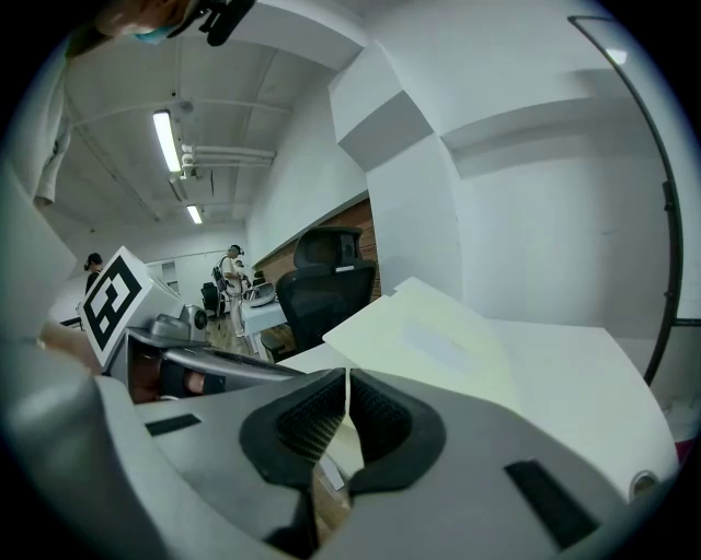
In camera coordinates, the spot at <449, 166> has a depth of 495 millimeters.
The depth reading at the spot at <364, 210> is 1045 millimeters.
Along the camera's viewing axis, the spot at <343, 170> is 967 millimeters out.
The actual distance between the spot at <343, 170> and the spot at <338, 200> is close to 210 millimeters.
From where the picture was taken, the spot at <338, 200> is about 1059 millimeters away.
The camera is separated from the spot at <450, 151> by 526 millimeters.
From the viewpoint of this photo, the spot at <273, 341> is 784 millimeters away.
